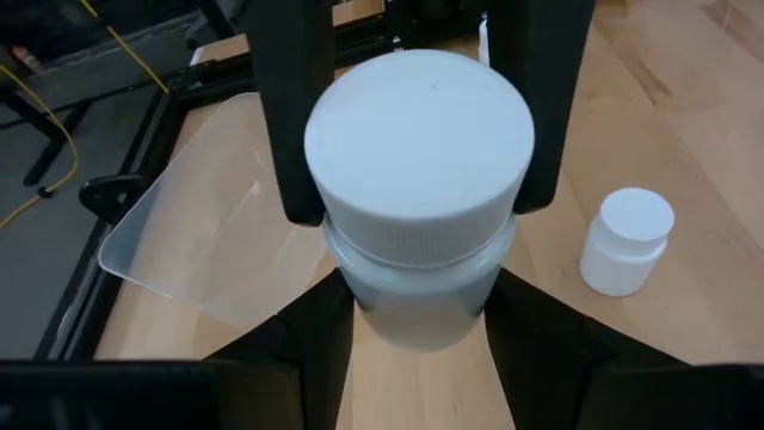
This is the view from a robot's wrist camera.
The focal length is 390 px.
The estimated width of the white cap at pixel [420, 130] is 1.4 inches.
The picture puts the white cap at pixel [420, 130] at a depth of 2.5 inches.
